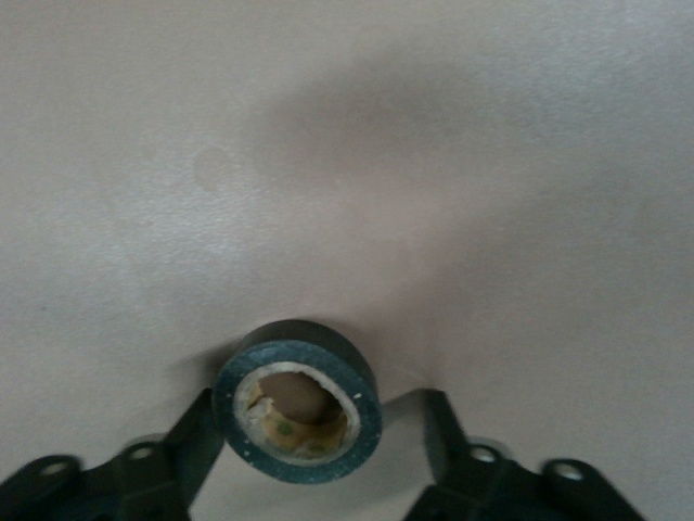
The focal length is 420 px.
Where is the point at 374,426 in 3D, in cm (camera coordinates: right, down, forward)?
(0.8, 5.0, 13.1)

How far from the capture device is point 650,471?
0.154 metres

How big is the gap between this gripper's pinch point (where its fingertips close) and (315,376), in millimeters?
46

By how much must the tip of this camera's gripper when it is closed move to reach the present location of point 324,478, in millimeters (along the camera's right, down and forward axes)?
(2, 7, -29)

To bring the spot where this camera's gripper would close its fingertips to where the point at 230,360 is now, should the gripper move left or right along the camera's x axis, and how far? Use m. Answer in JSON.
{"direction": "left", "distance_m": 0.026}

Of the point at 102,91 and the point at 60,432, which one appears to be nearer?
the point at 102,91

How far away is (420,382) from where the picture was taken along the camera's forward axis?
5.83 inches

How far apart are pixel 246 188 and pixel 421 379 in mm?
88

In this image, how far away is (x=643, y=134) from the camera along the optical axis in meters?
0.129

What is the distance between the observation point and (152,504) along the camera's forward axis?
0.084 m

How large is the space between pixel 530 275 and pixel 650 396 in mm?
64

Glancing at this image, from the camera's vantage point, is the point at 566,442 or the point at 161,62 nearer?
the point at 161,62

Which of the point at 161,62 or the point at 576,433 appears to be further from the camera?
the point at 576,433

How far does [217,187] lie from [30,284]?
0.244ft

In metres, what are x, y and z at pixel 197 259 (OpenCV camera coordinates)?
(-0.051, -0.002, 0.140)

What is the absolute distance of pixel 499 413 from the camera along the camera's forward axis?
0.150 meters

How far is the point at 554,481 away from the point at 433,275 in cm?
6.7

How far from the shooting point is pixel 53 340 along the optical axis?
0.147 m

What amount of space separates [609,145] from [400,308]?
8.4 centimetres

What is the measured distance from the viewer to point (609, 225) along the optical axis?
136 mm

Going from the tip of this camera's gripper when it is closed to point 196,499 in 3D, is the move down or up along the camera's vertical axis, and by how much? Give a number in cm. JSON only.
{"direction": "down", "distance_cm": 2.8}

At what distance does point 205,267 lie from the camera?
0.461 feet

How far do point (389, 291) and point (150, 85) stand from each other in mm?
100

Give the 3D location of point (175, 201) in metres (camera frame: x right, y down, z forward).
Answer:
(-0.057, -0.021, 0.136)

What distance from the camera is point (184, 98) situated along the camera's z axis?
12.9 centimetres
